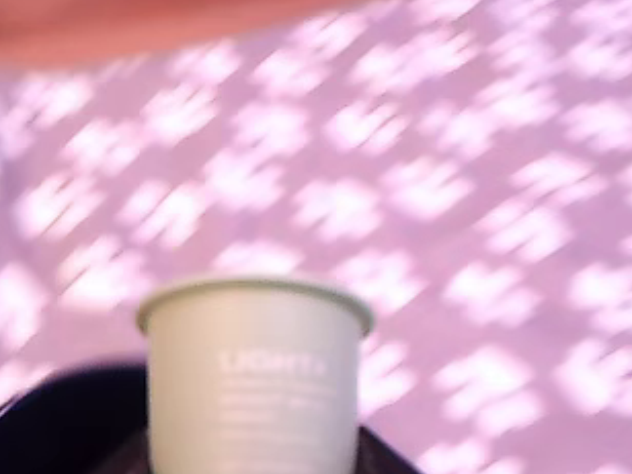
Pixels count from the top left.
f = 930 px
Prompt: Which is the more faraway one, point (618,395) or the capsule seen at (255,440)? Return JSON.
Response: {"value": "point (618,395)"}

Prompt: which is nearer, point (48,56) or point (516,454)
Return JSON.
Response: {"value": "point (516,454)"}

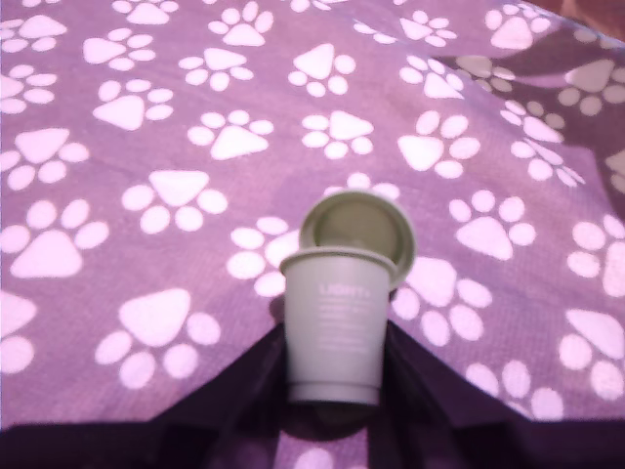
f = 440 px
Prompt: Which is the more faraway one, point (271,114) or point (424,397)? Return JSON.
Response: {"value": "point (271,114)"}

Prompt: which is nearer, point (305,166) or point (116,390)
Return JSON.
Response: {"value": "point (116,390)"}

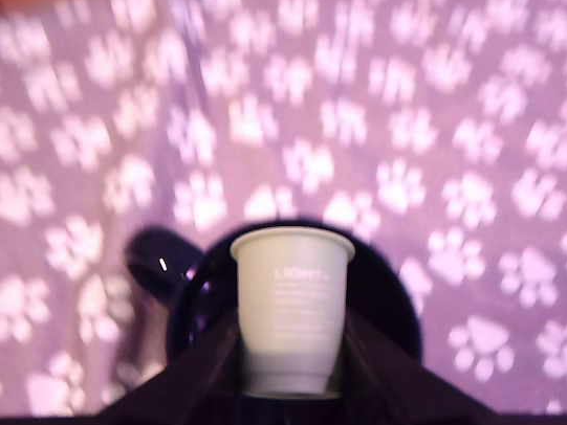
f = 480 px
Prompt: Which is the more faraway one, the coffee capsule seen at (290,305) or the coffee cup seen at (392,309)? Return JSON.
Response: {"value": "coffee cup"}

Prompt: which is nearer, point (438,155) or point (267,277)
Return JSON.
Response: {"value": "point (267,277)"}

